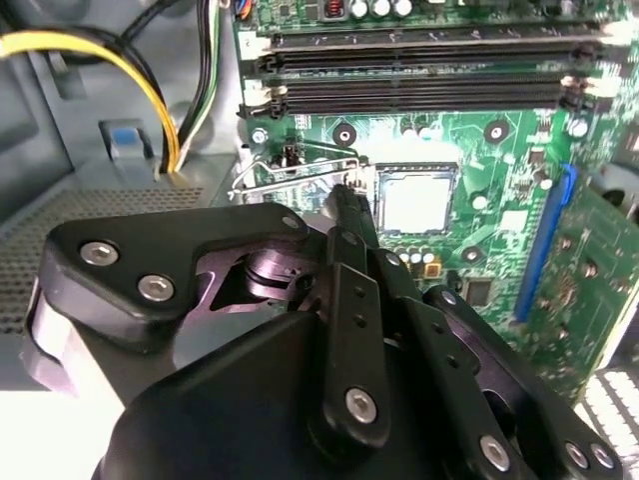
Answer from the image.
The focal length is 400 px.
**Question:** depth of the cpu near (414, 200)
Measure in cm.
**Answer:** 21.2cm

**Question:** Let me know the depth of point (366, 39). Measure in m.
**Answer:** 0.155m

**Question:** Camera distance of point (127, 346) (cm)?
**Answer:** 6.9cm

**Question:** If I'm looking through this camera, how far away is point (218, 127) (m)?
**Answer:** 0.211m

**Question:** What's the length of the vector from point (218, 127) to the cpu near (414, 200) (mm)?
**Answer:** 112mm

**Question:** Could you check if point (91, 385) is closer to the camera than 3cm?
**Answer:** No

